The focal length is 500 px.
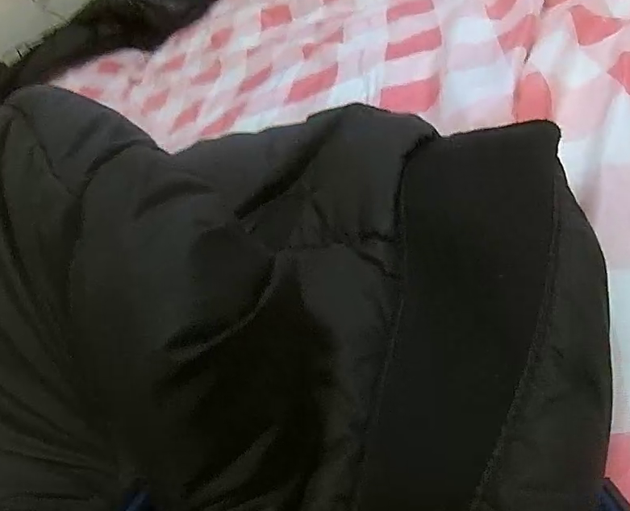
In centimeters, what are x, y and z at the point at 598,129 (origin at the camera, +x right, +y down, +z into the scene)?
(12.9, -6.5, 20.3)

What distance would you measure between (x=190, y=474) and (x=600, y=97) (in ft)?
0.814

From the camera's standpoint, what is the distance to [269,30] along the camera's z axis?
0.702 metres

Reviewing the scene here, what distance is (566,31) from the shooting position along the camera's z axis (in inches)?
11.41

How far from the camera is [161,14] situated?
38.86 inches

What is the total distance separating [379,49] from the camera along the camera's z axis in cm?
42.7

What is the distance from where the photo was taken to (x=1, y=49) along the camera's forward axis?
122.4cm

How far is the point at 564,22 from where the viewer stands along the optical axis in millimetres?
301

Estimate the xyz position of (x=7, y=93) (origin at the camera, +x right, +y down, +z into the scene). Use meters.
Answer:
(-0.725, -0.412, 0.977)

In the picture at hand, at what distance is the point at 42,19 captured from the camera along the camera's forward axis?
1190 millimetres

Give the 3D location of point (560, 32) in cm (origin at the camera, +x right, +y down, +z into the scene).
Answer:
(16.0, -16.3, 29.2)

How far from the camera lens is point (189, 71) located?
76.2 cm

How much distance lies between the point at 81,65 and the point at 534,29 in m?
0.997

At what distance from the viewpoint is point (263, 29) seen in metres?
0.718
